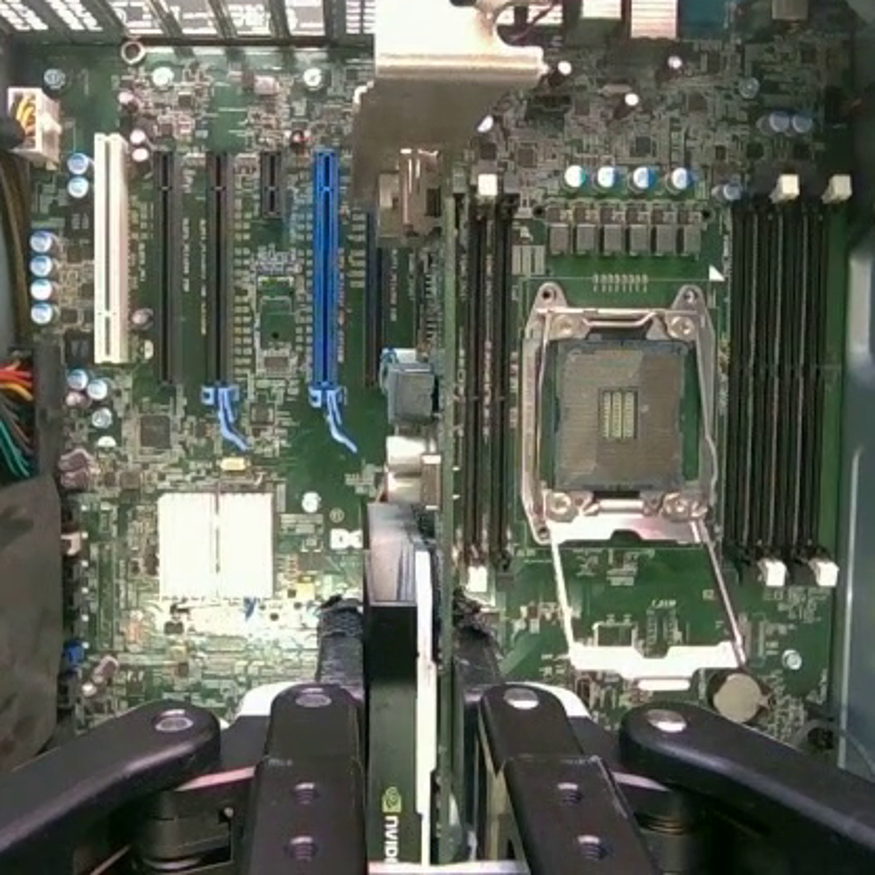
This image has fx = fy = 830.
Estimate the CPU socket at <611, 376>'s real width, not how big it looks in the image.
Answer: about 77 millimeters
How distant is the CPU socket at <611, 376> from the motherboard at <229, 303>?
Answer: about 152 millimeters
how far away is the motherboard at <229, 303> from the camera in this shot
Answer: about 323 millimeters
